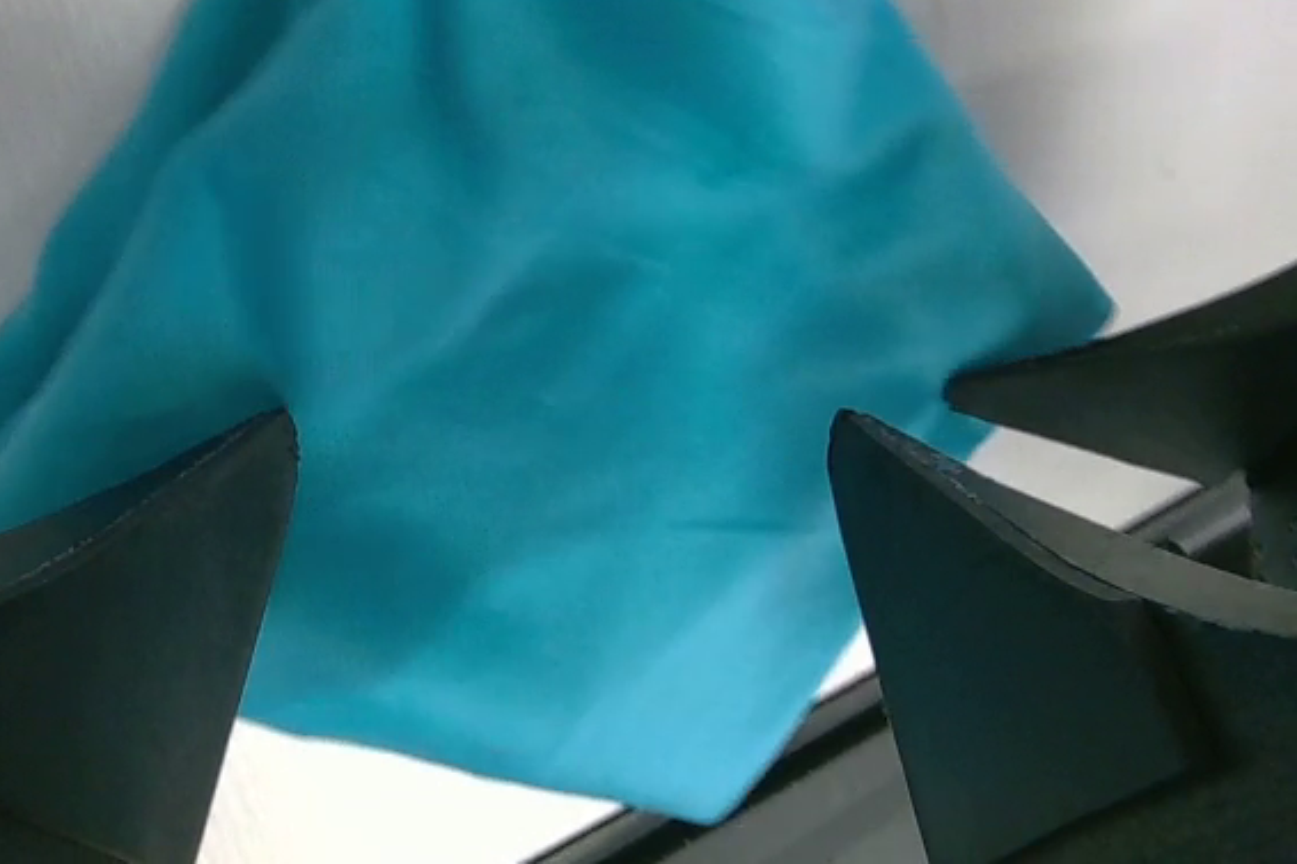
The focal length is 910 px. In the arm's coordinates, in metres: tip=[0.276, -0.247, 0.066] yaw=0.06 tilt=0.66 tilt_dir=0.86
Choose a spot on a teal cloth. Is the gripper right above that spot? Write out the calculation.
Teal cloth: pixel (535, 166)
Spot straight below the gripper: (477, 355)
Offset right in the image ~ 0.010 m
Offset up in the image ~ 0.037 m
Image right, in the arm's axes = (cos(yaw), sin(yaw)) = (cos(0.06), sin(0.06)) = (0.998, 0.060)
Image up, in the arm's axes = (-sin(yaw), cos(yaw)) = (-0.060, 0.998)
Move = offset right * image right + offset up * image up = 0.010 * (0.998, 0.060) + 0.037 * (-0.060, 0.998) = (0.008, 0.038) m
Goal = tip + move = (0.276, -0.247) + (0.008, 0.038) = (0.284, -0.209) m
Distance to move = sqrt(0.008**2 + 0.038**2) = 0.039 m
Lined up (within 0.02 m)? 0.039 >= 0.02, so no
